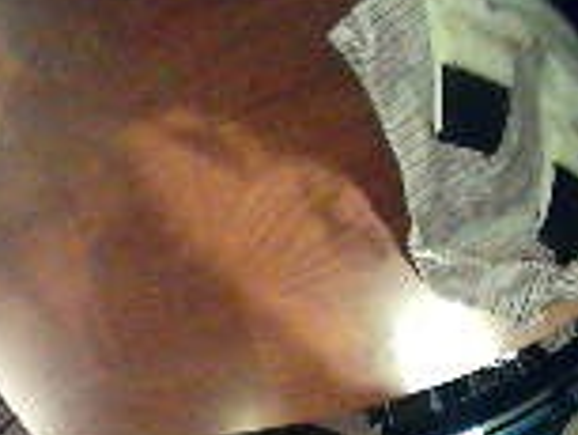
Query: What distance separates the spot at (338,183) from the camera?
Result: 179 mm
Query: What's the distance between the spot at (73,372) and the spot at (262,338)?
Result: 202 mm
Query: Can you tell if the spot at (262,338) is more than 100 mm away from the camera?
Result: yes
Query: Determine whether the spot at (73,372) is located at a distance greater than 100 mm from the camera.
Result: yes
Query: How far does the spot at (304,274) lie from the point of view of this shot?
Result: 184 mm
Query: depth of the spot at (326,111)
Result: 175 mm
